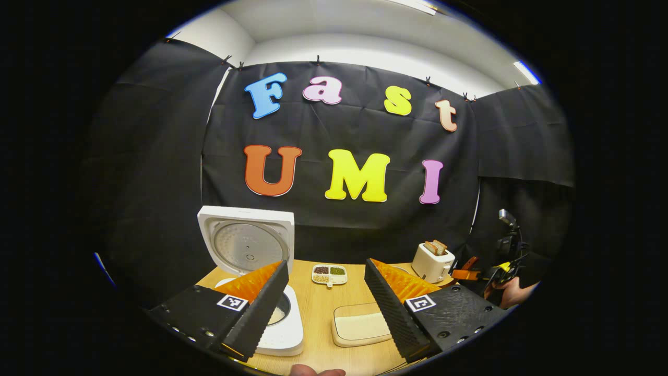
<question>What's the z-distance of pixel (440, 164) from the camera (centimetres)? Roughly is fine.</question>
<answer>Somewhere near 84 cm.</answer>
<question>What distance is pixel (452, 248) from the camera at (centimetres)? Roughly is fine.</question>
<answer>Its depth is about 81 cm.</answer>
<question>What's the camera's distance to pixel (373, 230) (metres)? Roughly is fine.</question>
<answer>The depth is 0.89 m.</answer>
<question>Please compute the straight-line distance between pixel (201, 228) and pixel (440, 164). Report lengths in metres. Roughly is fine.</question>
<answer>They're about 1.13 m apart.</answer>
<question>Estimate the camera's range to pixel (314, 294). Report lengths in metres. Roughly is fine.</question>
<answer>Estimated at 0.50 m.</answer>
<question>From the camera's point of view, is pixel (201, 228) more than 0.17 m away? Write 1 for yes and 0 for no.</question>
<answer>1</answer>
